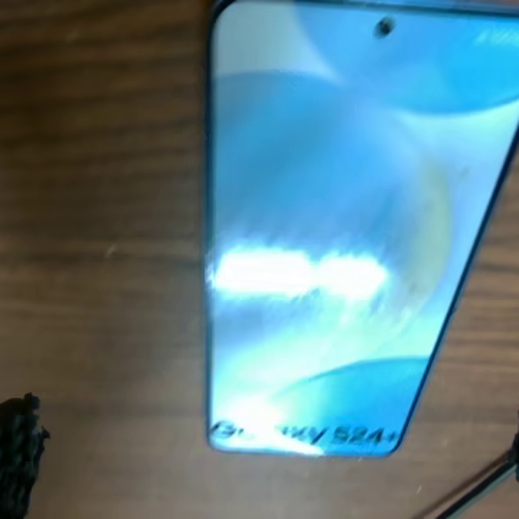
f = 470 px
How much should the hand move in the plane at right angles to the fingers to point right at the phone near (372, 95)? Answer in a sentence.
For a straight-on approach to the phone near (372, 95), shift the end effector 2.5 centimetres to the right and 5.9 centimetres up.
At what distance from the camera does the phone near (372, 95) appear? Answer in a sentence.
The estimated depth of the phone near (372, 95) from the camera is 10.5 centimetres.
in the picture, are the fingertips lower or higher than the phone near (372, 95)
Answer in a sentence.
The fingertips are lower in the picture.
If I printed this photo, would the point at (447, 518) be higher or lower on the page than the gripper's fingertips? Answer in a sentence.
In the photo, the point at (447, 518) appears lower than the gripper's fingertips.
